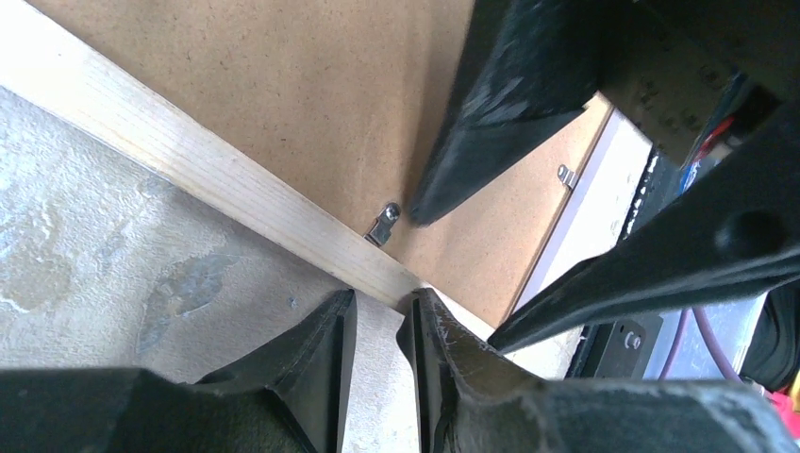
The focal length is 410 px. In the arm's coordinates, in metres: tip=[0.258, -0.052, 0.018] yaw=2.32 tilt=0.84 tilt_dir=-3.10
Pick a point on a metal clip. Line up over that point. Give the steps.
Metal clip: pixel (378, 233)
Where the gripper would land: (384, 298)
Offset right in the picture ≈ 0.001 m
Offset up in the picture ≈ 0.024 m
Picture right, in the arm's axes = (cos(yaw), sin(yaw)) = (cos(2.32), sin(2.32)) = (-0.681, 0.732)
Picture up, in the arm's axes = (-sin(yaw), cos(yaw)) = (-0.732, -0.681)
Move = offset right × picture right + offset up × picture up = 0.001 × (-0.681, 0.732) + 0.024 × (-0.732, -0.681) = (-0.018, -0.016) m
New position = tip + move = (0.258, -0.052) + (-0.018, -0.016) = (0.240, -0.068) m
Length of the move = √((-0.018)² + (-0.016)²) = 0.024 m
Lined up before moving (within 0.02 m)? 0.024 ≥ 0.02, so no
